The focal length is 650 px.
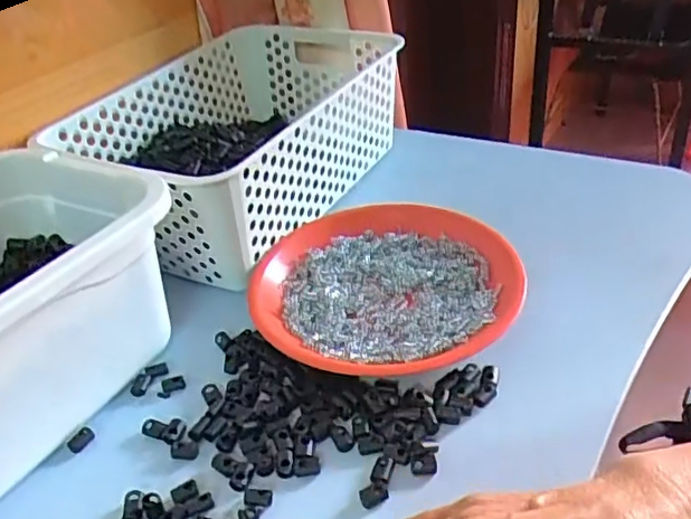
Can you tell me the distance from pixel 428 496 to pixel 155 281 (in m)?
0.229

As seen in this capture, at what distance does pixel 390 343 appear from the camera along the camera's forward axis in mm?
441

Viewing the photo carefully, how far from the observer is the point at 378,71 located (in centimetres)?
59.6

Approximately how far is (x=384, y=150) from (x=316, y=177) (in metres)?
0.123

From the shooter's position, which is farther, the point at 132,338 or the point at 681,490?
the point at 132,338

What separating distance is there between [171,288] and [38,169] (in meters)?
0.132

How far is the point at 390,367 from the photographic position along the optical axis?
410 millimetres

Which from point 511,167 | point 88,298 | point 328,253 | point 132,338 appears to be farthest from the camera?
point 511,167

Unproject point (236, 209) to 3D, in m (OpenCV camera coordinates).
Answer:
(-0.079, -0.036, 0.471)

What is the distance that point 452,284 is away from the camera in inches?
19.09

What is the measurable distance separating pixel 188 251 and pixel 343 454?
0.208 metres

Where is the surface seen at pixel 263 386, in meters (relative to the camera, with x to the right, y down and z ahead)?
(-0.054, 0.083, 0.428)

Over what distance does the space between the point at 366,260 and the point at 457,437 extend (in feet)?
0.571

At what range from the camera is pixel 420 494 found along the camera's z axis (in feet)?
1.173

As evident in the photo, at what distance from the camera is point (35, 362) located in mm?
357

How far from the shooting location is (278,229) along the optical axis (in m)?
0.528

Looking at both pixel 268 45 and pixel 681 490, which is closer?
pixel 681 490

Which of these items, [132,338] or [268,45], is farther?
[268,45]

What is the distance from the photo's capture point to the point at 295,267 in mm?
512

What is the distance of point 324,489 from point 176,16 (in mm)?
503

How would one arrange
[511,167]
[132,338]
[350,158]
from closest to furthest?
1. [132,338]
2. [350,158]
3. [511,167]

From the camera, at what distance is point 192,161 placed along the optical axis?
1.803ft

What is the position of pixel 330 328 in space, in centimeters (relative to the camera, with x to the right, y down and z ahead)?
(-1.1, 4.8, 45.6)
